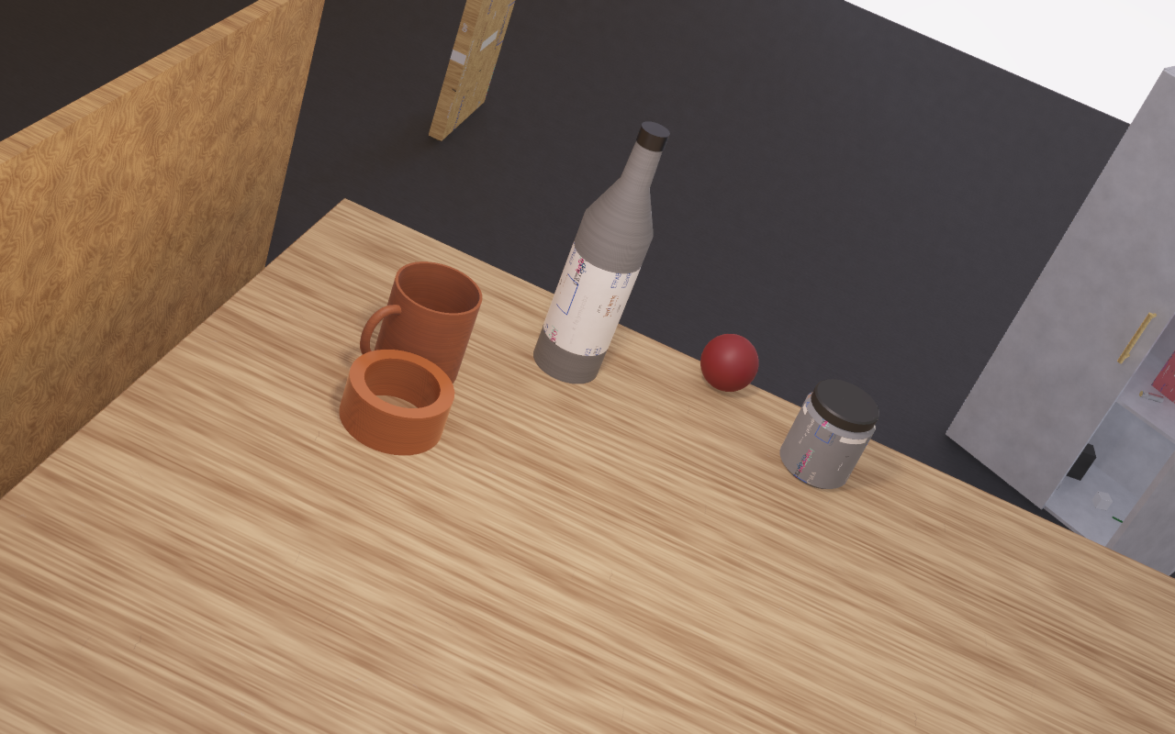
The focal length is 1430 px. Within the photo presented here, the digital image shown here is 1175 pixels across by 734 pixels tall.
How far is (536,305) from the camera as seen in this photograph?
1669 mm

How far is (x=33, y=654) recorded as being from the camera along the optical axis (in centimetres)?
107.3

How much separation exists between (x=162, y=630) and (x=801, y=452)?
708 millimetres

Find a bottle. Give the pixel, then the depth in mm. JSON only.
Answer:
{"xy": [601, 268], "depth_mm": 1481}

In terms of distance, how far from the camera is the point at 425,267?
1.482 meters

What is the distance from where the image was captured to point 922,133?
4752mm

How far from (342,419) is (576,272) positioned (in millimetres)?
292

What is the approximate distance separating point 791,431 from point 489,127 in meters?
2.401

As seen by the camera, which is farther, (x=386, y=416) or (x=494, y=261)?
(x=494, y=261)

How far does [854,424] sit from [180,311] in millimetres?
759

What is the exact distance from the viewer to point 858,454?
153.7cm

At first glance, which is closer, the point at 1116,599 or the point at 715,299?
the point at 1116,599

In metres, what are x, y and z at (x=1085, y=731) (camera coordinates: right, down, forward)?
(0.480, 0.352, 1.380)

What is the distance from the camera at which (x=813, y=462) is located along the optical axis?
153.4cm

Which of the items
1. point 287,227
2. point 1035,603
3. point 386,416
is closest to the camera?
point 386,416

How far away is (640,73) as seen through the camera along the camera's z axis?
4402 mm

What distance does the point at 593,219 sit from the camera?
1.470 meters

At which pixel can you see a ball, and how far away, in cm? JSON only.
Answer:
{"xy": [729, 362], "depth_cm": 160.7}

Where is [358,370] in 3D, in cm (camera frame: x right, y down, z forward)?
(-22.2, 0.3, 138.9)
